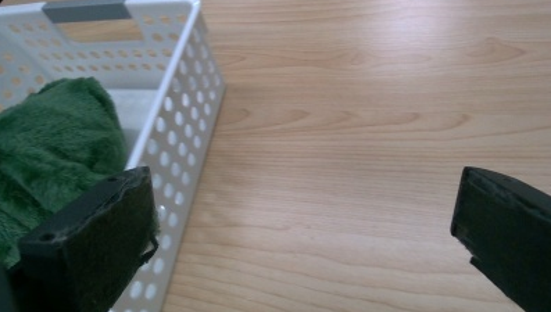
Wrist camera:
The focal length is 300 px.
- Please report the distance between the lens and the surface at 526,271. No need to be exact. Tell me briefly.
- Estimated at 7 centimetres.
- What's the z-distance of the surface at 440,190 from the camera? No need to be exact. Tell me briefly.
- It's 20 centimetres away.
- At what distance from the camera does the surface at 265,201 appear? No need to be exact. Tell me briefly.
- That's 22 centimetres.
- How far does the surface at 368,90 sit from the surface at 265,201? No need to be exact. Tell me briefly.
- Around 12 centimetres.
